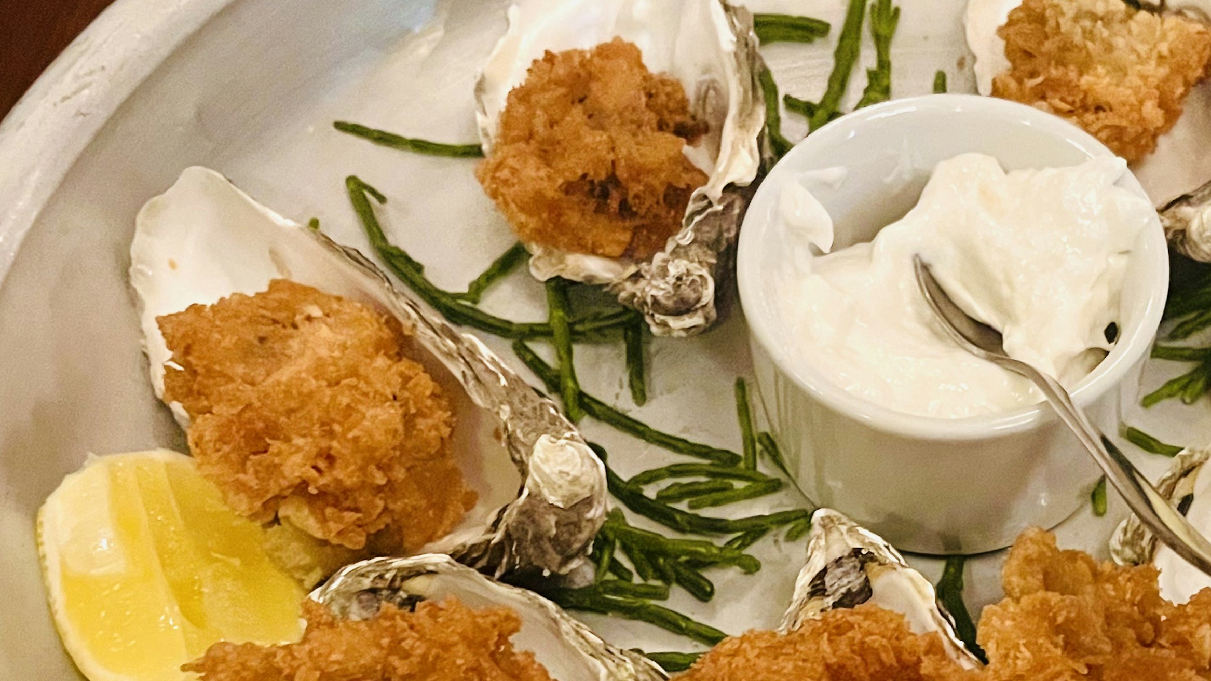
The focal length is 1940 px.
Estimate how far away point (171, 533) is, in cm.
31.7
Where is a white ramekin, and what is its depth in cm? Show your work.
Pixel: (903, 446)
Edge pixels: (884, 103), (964, 554)
Apparent size = √((964 − 884)² + (554 − 103)²) = 458 px
Actual size ≈ 7.9 cm
Distance from the camera = focal length × actual size ÷ apparent size = 1940 × 7.9 ÷ 458 = 33.5 cm
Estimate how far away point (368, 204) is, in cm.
36.7
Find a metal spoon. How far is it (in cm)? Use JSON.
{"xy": [1095, 446], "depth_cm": 31.5}
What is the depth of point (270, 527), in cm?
32.1
